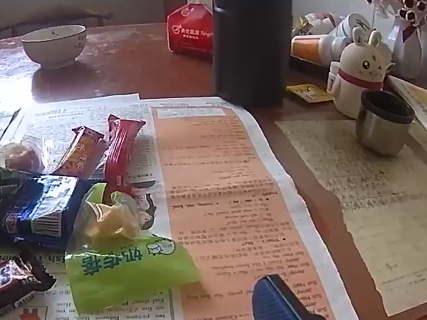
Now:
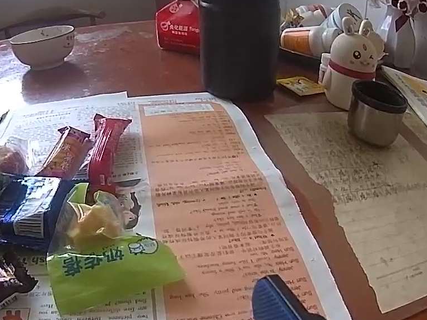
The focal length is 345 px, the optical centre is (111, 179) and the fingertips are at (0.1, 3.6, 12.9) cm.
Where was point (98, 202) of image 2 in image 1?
[117, 202]
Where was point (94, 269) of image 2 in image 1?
[113, 269]
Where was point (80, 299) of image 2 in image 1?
[98, 298]
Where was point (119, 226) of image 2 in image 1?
[136, 227]
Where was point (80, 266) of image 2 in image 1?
[99, 265]
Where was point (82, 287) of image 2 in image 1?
[100, 286]
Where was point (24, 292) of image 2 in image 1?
[41, 291]
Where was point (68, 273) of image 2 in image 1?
[86, 272]
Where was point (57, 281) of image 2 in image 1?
[76, 279]
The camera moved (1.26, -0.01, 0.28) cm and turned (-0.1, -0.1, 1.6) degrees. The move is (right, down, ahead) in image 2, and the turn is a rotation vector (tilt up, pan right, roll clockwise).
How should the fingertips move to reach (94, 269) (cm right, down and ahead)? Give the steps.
In image 1: (113, 269)
Lens distortion: small
With the camera's turn undone = (113, 269) rotated by (0.1, 0.1, -1.6) degrees = (116, 268)
Disparity in x = 116 − 94 = 22 px
Pixels from centre = 116 − 111 = 5 px
Depth = (focal length × move right − pixels from centre × move ahead) / disparity = (345 × 1.26 − 5 × 0.28) / 22 = (434.7 − 1.4) / 22 = 433.3 / 22 = 19.7 cm
Right of the camera ≈ -1.0 cm
Down from the camera ≈ 5.3 cm
From the fingertips = (right, down, depth) − fingertips = (-1.0, 5.3, 19.7) − (0.1, 3.6, 12.9) = (-1.1, 1.7, 6.8) cm
Between the fingers? no
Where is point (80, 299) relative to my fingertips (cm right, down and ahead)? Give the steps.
In image 1: (98, 298)
Lens distortion: small
With the camera's turn undone = (98, 298) rotated by (0.1, 0.1, -1.6) degrees = (102, 298)
Disparity in x = 102 − 80 = 22 px
Pixels from centre = 102 − 111 = -9 px
Depth = (focal length × move right − pixels from centre × move ahead) / disparity = (345 × 1.26 − (-9) × 0.28) / 22 = (434.7 − (-2.52)) / 22 = 437.22 / 22 = 19.9 cm
Right of the camera ≈ -1.9 cm
Down from the camera ≈ 7.3 cm
From the fingertips = (right, down, depth) − fingertips = (-1.9, 7.3, 19.9) − (0.1, 3.6, 12.9) = (-2.0, 3.7, 7.0) cm
Between the fingers? no
